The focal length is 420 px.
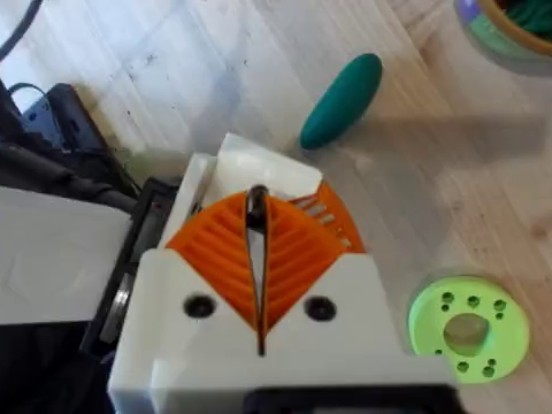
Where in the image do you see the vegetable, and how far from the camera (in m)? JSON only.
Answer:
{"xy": [342, 99], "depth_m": 0.331}

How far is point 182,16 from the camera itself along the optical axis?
0.378 meters

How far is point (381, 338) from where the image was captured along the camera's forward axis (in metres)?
0.107

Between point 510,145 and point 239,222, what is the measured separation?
0.273 m

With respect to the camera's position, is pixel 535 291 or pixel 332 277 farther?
pixel 535 291

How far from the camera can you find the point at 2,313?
0.575 ft

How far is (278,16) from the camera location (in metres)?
0.359

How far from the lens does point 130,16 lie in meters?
0.390

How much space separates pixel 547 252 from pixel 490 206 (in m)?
0.055

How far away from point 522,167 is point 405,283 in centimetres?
13.0

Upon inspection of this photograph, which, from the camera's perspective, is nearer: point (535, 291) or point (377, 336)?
point (377, 336)

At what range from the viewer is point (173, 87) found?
39.1cm

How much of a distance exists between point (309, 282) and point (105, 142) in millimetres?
354

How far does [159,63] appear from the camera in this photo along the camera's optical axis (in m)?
0.391

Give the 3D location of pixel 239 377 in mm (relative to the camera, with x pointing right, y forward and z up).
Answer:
(-8, 92, -37)

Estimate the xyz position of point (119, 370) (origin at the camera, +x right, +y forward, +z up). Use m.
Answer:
(-0.037, 0.096, -0.038)

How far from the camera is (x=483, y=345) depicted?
35.8cm

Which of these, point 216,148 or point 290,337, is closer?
point 290,337
